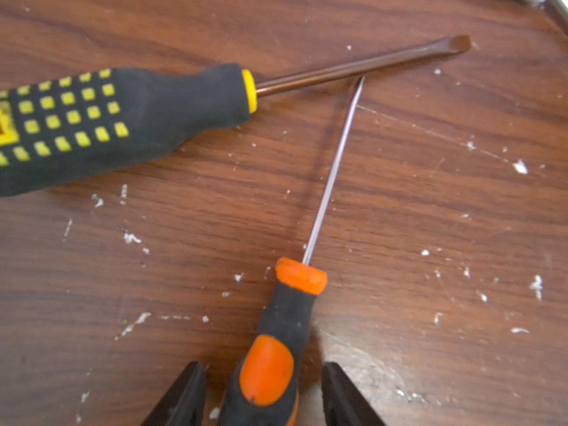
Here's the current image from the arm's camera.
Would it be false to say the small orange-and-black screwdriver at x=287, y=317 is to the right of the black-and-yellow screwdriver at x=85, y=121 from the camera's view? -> no
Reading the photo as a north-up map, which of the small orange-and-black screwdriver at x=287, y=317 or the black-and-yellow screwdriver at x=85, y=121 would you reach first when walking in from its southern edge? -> the small orange-and-black screwdriver
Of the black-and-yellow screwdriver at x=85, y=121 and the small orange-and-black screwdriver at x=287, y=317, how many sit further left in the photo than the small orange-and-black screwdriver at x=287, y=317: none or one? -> one
